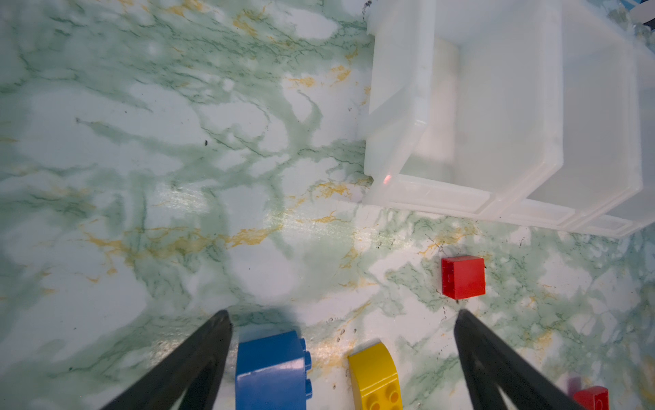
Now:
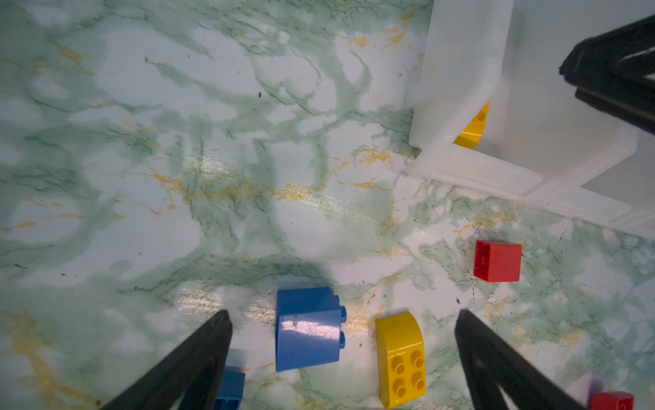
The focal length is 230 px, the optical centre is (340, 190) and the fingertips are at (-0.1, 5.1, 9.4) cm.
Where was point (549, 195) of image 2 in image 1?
[499, 209]
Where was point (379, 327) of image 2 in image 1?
[351, 364]
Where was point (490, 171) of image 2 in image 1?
[441, 194]
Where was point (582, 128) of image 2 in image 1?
[519, 147]
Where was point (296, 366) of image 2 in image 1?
out of view
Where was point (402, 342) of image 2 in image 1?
[375, 377]
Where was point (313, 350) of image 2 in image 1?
[277, 406]
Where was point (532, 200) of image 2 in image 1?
[484, 216]
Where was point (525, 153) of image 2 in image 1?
[474, 171]
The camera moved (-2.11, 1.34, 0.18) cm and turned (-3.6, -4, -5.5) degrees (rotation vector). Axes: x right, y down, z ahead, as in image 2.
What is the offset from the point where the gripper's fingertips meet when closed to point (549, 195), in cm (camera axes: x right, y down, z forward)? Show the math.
Same point in image 1: (499, 209)
Lens distortion: small
With the camera's turn undone = (499, 209) rotated by (3.6, 4, 5.5) degrees = (521, 212)
Shift in x = 521 - 549 = -28 px
Pixels from centre = 521 - 340 = 181 px
Depth = (focal length * move right - pixels from centre * move ahead) / shift = (230 * (-2.11) - 181 * 0.18) / (-28) = (-485.3 - 32.58) / (-28) = -517.88 / (-28) = 18.5 cm
Right of the camera = (x - centre x) * depth / focal length = (549 - 340) * 18.5 / 230 = 16.8 cm
Down from the camera = (y - centre y) * depth / focal length = (195 - 190) * 18.5 / 230 = 0.4 cm
Offset = (right, down, depth) - fingertips = (16.8, 0.4, 18.5) - (-0.1, 5.1, 9.4) = (16.9, -4.7, 9.1) cm
Is that point where the fingertips would close? no
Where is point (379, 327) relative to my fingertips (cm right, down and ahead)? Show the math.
Same point in image 1: (351, 364)
Lens distortion: small
With the camera's turn undone = (351, 364) rotated by (3.6, 4, 5.5) degrees = (351, 344)
Shift in x = 351 - 379 = -28 px
Pixels from centre = 351 - 340 = 11 px
Depth = (focal length * move right - pixels from centre * move ahead) / shift = (230 * (-2.11) - 11 * 0.18) / (-28) = (-485.3 - 1.98) / (-28) = -487.28 / (-28) = 17.4 cm
Right of the camera: about 2.9 cm
Down from the camera: about 9.7 cm
Offset = (right, down, depth) - fingertips = (2.9, 9.7, 17.4) - (-0.1, 5.1, 9.4) = (3.0, 4.6, 8.0) cm
Is that point where the fingertips would close? no
